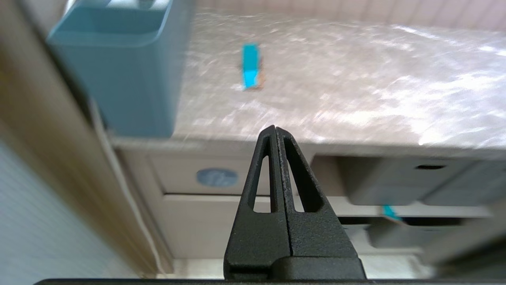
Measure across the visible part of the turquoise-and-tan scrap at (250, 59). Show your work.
Real span ≈ 9.6 cm
Opposite edges: (250, 88), (251, 43)
Span in pixels = sqrt((251 - 250)^2 + (88 - 43)^2) = 45 px
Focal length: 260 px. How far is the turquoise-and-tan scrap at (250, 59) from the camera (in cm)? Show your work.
Depth = focal length * real span / span in pixels = 260 * 9.6 / 45 = 55.5 cm
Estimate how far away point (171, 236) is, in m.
0.927
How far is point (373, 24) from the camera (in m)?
0.806
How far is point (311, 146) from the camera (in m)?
0.481
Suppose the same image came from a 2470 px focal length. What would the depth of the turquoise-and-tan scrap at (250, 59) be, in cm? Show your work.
Depth = focal length * real span / span in pixels = 2470 * 9.6 / 45 = 526.9 cm
